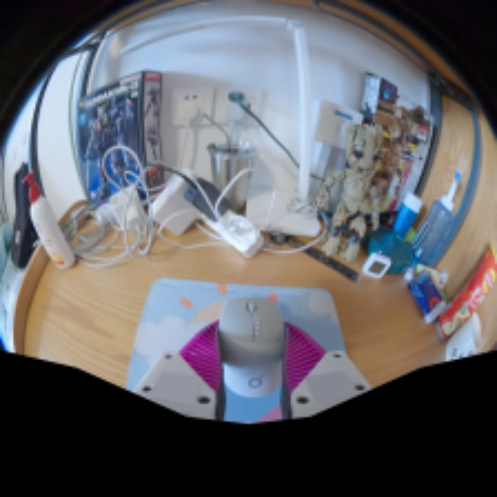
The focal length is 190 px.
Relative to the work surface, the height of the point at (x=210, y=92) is 238 millimetres.
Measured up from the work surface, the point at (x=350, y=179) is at 121 millimetres.
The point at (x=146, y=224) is 25 millimetres above the work surface.
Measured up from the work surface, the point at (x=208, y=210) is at 65 millimetres.
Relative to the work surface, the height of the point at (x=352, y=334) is 0 millimetres.
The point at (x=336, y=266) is 0 millimetres above the work surface.
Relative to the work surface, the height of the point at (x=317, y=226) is 24 millimetres.
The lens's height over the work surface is 221 millimetres.
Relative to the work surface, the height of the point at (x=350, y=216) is 69 millimetres.
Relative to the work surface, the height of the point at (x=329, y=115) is 222 millimetres.
